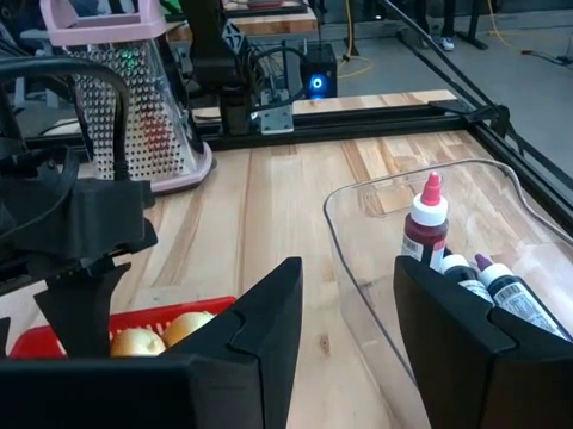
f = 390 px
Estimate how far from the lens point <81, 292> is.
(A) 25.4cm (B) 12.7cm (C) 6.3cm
A
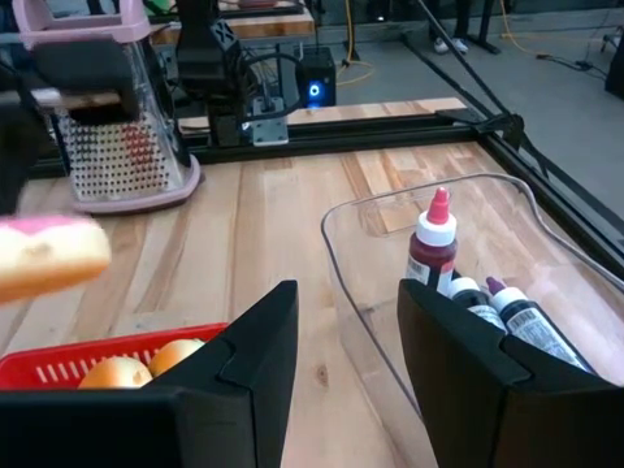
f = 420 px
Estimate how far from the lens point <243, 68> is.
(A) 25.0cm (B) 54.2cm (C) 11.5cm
B
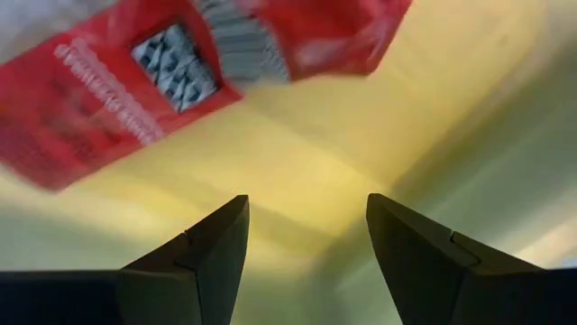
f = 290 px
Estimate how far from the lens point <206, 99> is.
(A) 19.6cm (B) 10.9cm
B
